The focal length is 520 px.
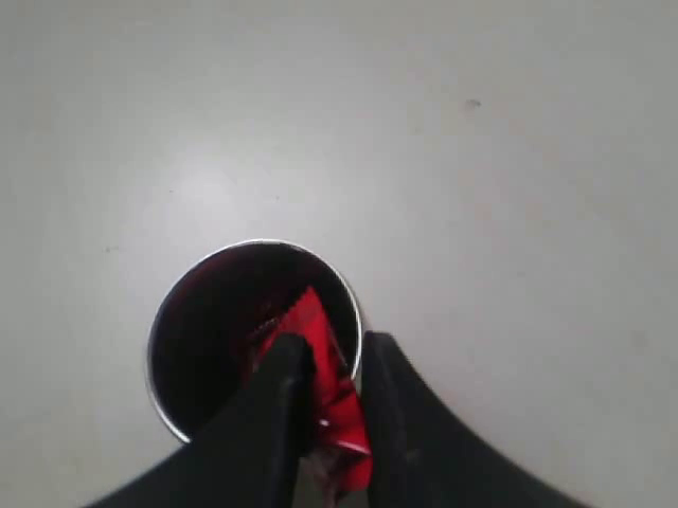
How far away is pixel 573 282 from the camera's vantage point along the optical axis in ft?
0.763

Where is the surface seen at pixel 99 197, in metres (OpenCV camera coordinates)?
(-0.128, -0.019, 0.282)

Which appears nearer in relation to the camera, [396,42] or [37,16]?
[396,42]

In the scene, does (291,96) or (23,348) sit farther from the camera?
(291,96)

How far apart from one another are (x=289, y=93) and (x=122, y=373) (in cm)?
17.3

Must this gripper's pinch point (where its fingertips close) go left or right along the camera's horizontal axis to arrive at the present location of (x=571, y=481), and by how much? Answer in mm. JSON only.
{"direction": "right", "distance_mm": 88}

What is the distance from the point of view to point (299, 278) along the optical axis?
0.181 m

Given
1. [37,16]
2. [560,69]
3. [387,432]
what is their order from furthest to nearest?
[37,16], [560,69], [387,432]

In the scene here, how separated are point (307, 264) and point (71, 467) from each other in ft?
0.459

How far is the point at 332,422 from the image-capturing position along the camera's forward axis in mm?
105

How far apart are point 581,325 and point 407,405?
0.547 feet

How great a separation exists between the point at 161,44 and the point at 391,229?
19.7 cm

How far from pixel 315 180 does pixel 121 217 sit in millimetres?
103

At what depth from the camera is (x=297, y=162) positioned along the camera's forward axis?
0.279 meters

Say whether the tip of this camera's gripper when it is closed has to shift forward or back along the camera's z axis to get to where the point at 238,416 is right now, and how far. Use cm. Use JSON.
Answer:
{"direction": "back", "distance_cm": 3.9}

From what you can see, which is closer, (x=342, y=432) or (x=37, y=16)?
(x=342, y=432)

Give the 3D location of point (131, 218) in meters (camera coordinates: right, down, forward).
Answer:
(-0.107, -0.007, 0.274)

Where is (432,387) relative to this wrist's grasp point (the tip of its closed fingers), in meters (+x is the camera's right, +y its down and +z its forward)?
(0.040, 0.033, 0.098)

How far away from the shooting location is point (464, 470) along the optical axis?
0.067 metres

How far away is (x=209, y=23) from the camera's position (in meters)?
0.338

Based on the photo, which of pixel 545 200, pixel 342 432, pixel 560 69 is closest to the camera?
pixel 342 432

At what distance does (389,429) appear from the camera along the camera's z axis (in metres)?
0.080

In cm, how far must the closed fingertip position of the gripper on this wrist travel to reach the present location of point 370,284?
12.3

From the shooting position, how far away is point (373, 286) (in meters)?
0.242

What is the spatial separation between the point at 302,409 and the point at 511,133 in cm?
21.3

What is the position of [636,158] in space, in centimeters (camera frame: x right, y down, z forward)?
(14.6, -3.6, 25.8)

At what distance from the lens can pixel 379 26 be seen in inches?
12.59
